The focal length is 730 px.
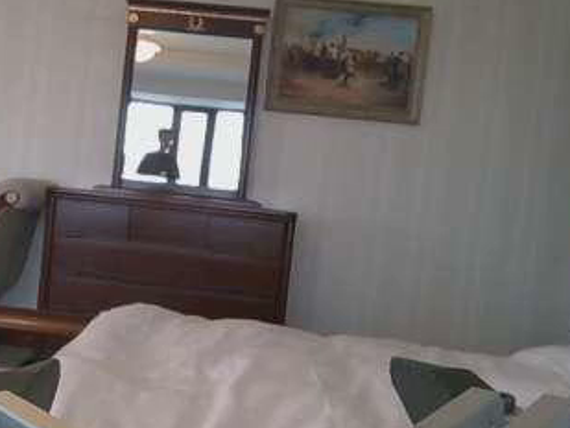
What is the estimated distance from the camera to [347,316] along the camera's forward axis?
3.91 metres

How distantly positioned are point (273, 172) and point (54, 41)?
53.30 inches

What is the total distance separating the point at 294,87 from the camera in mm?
3826

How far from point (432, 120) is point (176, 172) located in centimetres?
135.9

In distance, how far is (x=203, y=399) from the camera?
1.15 metres

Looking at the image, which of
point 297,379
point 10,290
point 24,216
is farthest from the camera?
point 10,290

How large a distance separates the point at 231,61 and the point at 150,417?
295.9cm

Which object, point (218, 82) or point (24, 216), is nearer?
point (24, 216)

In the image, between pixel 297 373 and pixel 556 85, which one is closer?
pixel 297 373

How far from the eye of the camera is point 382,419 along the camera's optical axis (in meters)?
1.19

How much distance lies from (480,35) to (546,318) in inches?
59.30

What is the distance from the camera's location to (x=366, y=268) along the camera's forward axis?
390.5 cm

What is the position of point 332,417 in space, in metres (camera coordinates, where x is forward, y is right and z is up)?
(1.129, 0.070, -0.311)

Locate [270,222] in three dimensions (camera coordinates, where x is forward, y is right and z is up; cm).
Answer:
(336.0, -7.4, -3.8)

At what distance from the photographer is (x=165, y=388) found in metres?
1.20

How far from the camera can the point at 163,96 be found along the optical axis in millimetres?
3745

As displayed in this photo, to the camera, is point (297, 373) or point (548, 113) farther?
point (548, 113)

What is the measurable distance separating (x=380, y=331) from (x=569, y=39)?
1790 mm

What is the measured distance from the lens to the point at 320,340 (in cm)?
179.1

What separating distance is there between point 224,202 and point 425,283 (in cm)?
120.8

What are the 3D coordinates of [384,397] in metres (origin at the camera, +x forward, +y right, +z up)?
(1.334, 0.174, -0.328)

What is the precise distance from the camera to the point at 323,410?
1.16m

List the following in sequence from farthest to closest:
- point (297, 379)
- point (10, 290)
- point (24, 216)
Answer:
point (10, 290) → point (24, 216) → point (297, 379)
